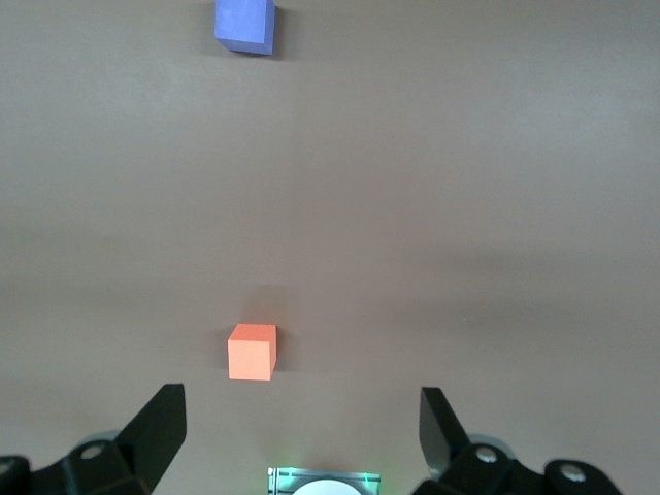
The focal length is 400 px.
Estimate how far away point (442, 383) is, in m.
0.649
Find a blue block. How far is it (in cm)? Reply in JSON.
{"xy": [243, 21], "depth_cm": 46.9}
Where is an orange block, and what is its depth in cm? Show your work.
Pixel: (253, 342)
Edge pixels: (252, 324), (252, 380)
Size in pixels = 380 - 324 = 56 px
Actual size ≈ 8.2 cm
Depth = focal length * actual size / size in pixels = 400 * 8.2 / 56 = 58.6 cm
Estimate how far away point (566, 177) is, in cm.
56.8
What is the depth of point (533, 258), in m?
0.597
